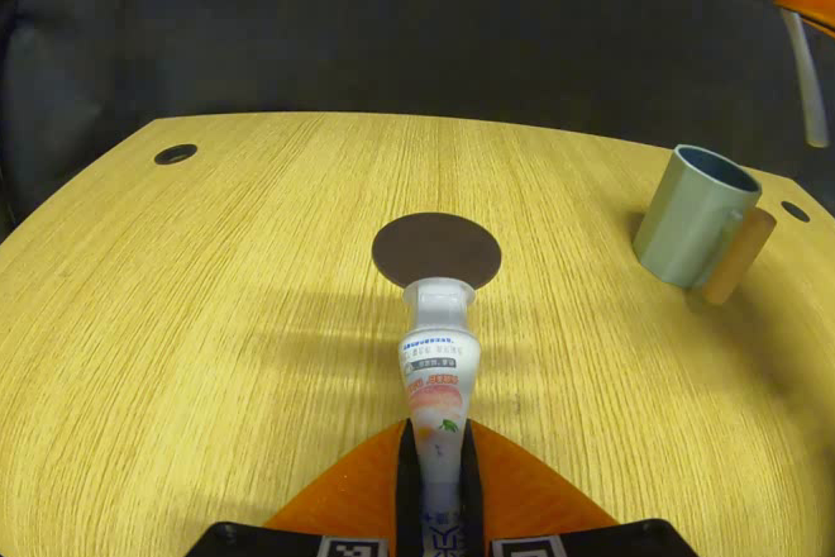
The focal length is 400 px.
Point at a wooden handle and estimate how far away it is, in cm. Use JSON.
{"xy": [757, 228], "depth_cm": 22.6}
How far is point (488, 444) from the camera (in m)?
0.120
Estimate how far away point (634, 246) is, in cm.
33.1
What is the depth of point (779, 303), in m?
0.291
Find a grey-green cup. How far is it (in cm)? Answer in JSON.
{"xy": [706, 193], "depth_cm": 24.0}
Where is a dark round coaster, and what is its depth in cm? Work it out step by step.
Location: (430, 243)
Opposite edges: (372, 248), (500, 252)
Span in pixels = sqrt((500 - 372)^2 + (252 - 248)^2) = 128 px
Actual span ≈ 10.0 cm
Depth = focal length * actual span / span in pixels = 400 * 10.0 / 128 = 31.2 cm
